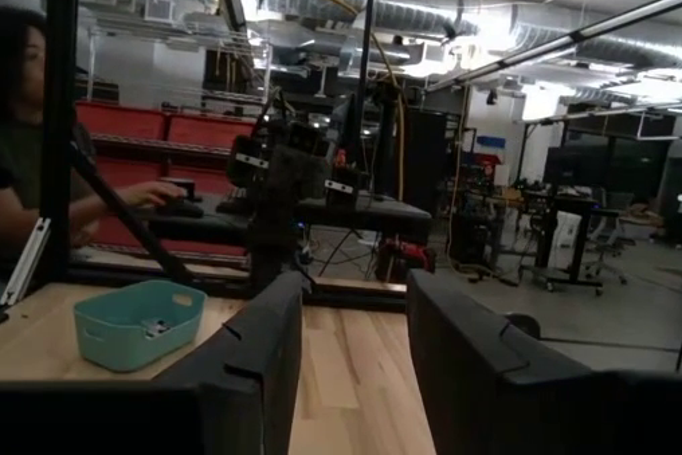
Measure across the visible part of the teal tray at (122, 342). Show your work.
Real size ≈ 15.9 cm
Opposite edges: (79, 345), (202, 305)
Apparent size = sqrt((202 - 79)^2 + (345 - 305)^2) = 129 px
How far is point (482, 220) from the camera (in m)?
4.549
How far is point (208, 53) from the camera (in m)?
4.658
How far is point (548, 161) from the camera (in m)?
4.474
